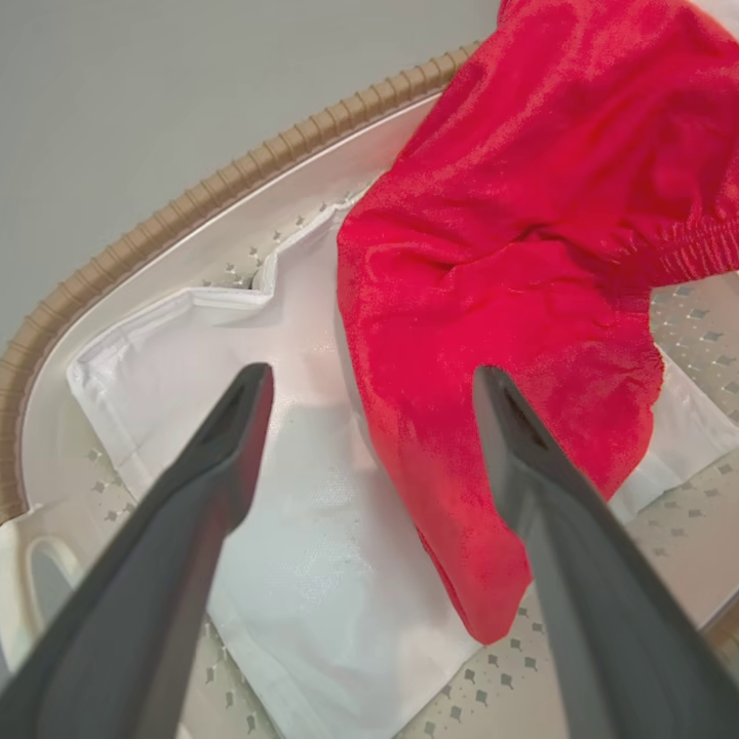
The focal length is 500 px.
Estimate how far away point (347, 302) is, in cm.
23.4
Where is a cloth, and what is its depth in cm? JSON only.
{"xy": [590, 183], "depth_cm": 21.0}
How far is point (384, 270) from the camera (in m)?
0.23
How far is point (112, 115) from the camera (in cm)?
34.3
